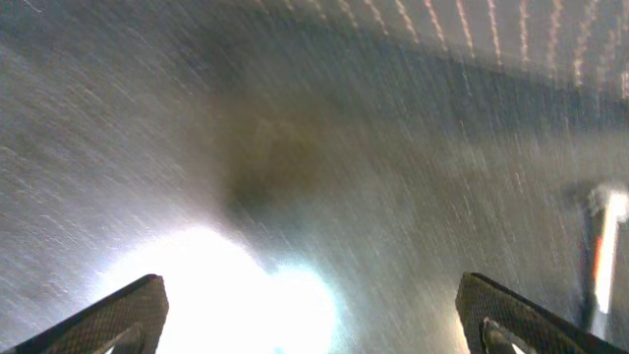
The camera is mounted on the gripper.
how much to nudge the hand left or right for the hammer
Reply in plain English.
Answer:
It comes to 25.9 cm right.
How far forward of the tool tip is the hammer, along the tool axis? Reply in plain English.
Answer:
17.5 cm from the fingertips.
